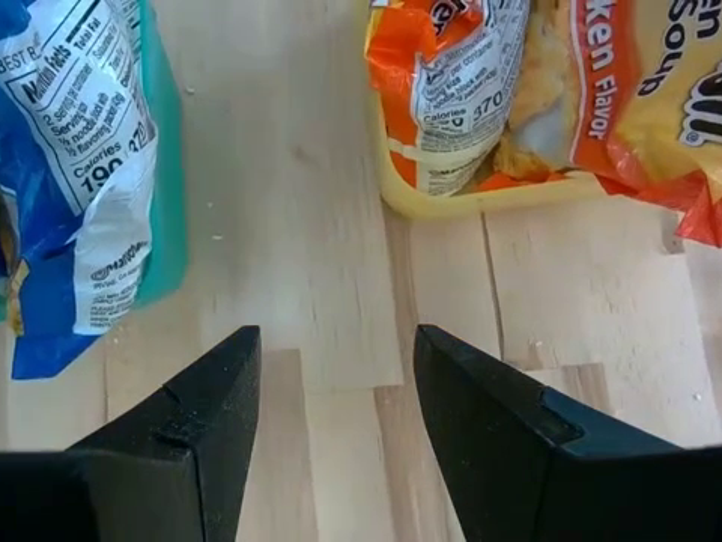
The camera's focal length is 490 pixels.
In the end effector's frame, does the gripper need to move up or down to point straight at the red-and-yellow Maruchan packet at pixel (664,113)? up
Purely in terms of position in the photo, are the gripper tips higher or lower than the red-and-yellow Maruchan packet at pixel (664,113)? lower
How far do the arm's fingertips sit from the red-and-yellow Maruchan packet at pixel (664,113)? around 10.3 centimeters
